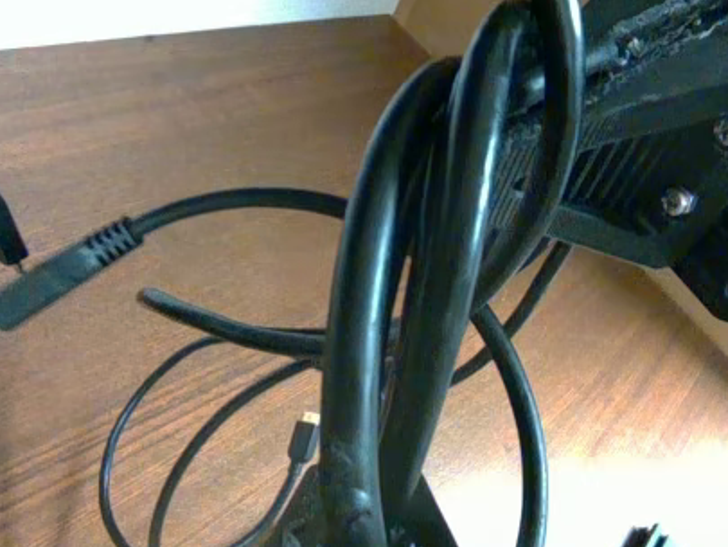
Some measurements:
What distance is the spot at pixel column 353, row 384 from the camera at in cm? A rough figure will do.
7
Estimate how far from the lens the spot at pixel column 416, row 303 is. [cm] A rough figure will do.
8
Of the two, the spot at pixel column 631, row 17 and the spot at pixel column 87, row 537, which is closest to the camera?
spot at pixel column 631, row 17
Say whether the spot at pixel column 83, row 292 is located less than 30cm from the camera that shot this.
no
